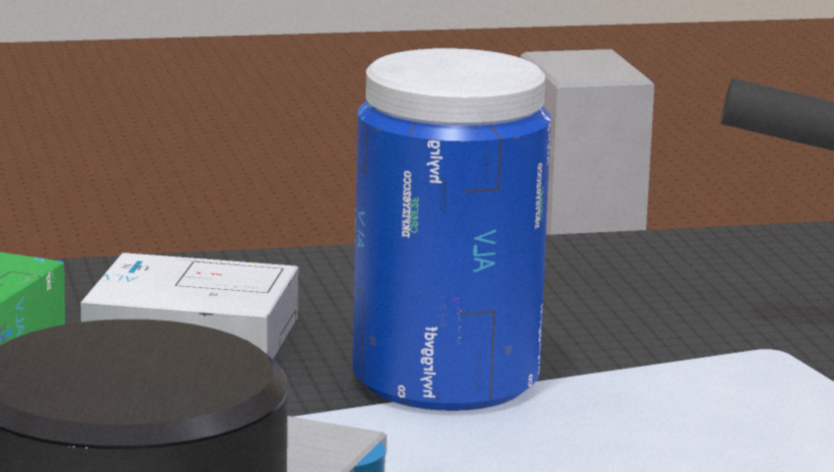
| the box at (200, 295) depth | 119.1 cm |
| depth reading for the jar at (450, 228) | 110.4 cm |
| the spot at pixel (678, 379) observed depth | 118.1 cm |
